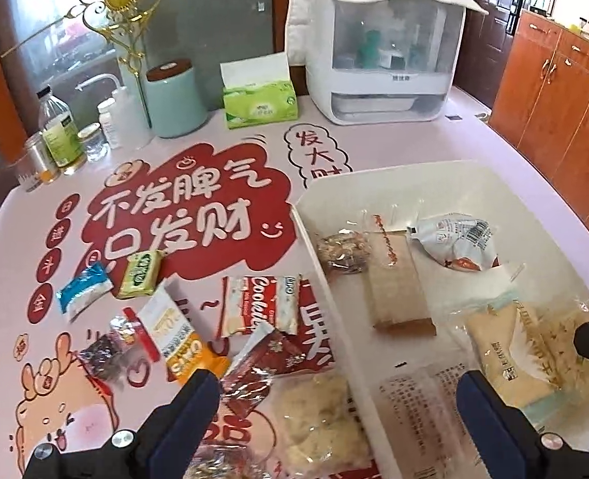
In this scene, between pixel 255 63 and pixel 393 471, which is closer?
pixel 393 471

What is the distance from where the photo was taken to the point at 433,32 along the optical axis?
42.9 centimetres

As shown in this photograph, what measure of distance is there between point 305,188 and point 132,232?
0.803 ft

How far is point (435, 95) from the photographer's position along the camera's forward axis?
20.17 inches

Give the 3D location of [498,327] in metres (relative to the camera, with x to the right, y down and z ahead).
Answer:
(0.185, 0.075, 0.238)

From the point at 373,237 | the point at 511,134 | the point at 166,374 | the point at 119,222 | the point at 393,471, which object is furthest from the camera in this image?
the point at 511,134

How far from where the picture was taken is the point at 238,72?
0.534 m

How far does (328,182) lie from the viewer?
305mm

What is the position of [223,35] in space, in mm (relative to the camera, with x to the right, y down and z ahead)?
(-156, -423, 548)

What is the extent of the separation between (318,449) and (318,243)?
0.197 meters

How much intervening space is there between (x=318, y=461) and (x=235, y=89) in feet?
1.862

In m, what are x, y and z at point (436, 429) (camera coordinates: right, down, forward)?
(0.099, 0.133, 0.180)

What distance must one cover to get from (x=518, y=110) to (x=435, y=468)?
86.66 inches

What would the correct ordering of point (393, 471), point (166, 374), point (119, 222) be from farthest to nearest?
point (119, 222) → point (166, 374) → point (393, 471)

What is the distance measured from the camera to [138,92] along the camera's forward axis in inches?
20.24

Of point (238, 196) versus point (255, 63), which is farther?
point (255, 63)

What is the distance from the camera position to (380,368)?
0.833ft

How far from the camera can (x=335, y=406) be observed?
217mm

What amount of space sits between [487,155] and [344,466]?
0.549 metres

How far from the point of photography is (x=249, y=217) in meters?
0.398

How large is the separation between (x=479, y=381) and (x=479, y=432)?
0.018 m

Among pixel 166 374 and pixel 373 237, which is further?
pixel 373 237

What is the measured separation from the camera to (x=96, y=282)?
12.81 inches
